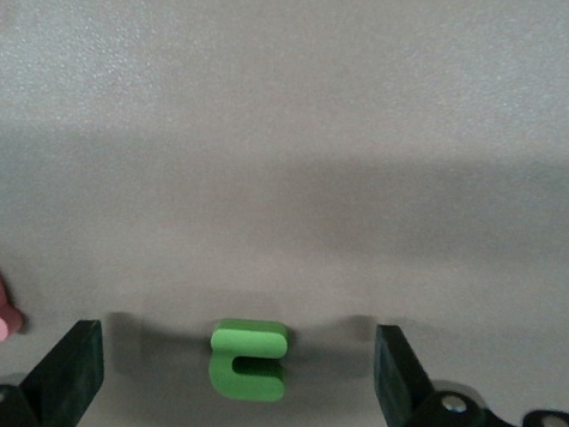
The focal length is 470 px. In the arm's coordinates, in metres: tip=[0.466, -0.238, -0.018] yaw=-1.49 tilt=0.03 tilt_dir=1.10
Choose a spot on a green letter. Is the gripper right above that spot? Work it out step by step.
Green letter: at (248, 360)
Where the gripper would land: (239, 346)
Error right in the image ≈ 0.004 m
Error up in the image ≈ 0.002 m
Image right, in the arm's axes = (cos(yaw), sin(yaw)) = (cos(-1.49), sin(-1.49)) = (0.081, -0.997)
Image up, in the arm's axes = (-sin(yaw), cos(yaw)) = (0.997, 0.081)
Move = error right × image right + error up × image up = 0.004 × (0.081, -0.997) + 0.002 × (0.997, 0.081) = (0.002, -0.004) m
New position = tip + move = (0.466, -0.238) + (0.002, -0.004) = (0.468, -0.242) m
Length of the move = √(0.002² + (-0.004)²) = 0.004 m
Lined up (within 0.02 m)? 0.004 < 0.02, so yes
